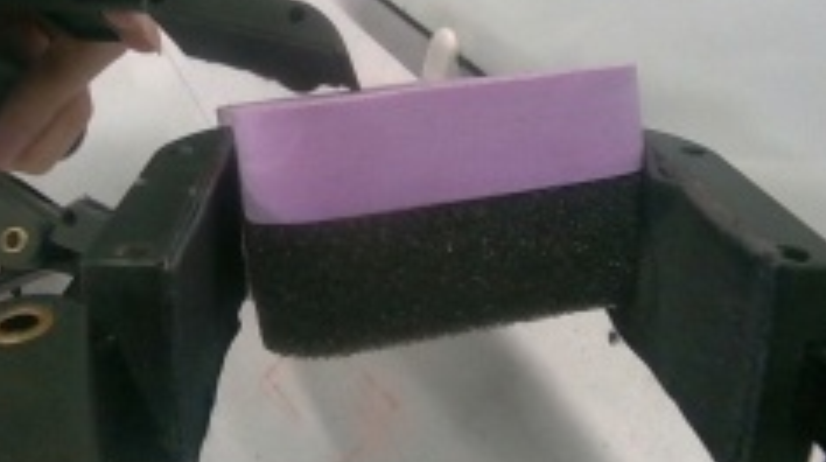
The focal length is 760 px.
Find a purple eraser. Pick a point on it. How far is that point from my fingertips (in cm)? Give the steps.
Where the fingertips would meet: pixel (419, 187), depth ≈ 11.2 cm
Purple eraser: pixel (383, 152), depth ≈ 8.6 cm
Ahead = object depth − fingertip depth = 8.6 − 11.2 = -2.6 cm
Right of the fingertips ≈ -0.6 cm
Down from the fingertips ≈ -0.5 cm
Straight-line distance = √(ahead² + right² + down²) = √((-2.6)² + (-0.6)² + (-0.5)²) = 2.7 cm
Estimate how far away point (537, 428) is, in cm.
18.9
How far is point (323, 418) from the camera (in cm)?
21.9
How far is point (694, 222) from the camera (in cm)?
8.2
